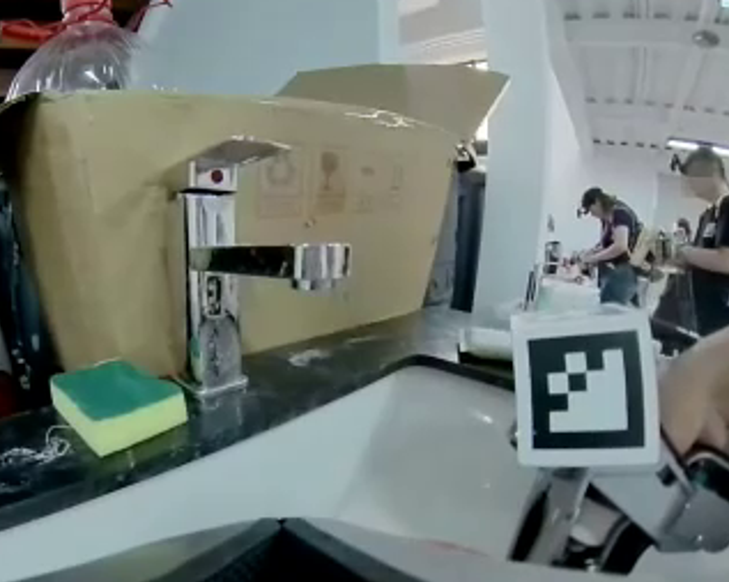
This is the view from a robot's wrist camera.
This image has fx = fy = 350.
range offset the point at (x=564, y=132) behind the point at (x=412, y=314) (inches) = 113
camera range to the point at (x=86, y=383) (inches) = 7
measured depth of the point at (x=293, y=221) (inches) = 13
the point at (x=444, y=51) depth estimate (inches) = 169
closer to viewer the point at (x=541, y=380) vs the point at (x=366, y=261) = point at (x=541, y=380)
